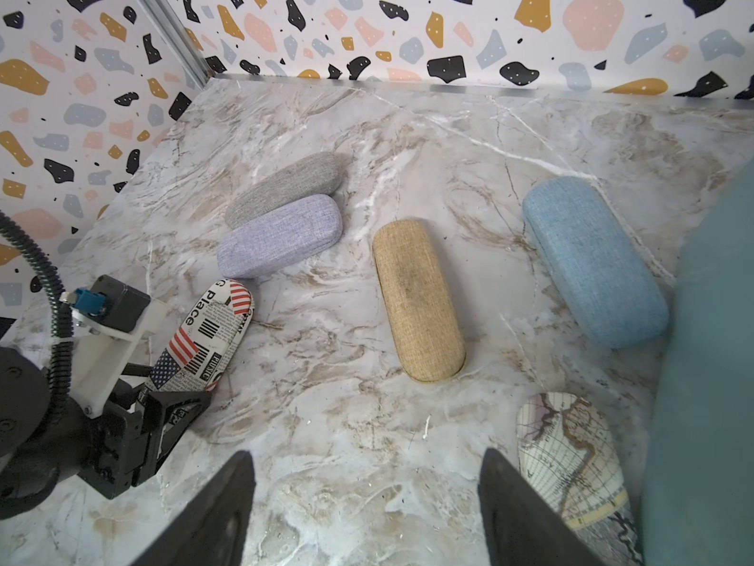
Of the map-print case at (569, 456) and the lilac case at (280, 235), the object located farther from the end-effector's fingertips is the lilac case.
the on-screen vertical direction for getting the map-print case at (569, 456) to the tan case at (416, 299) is up
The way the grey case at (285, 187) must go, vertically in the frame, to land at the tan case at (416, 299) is down.
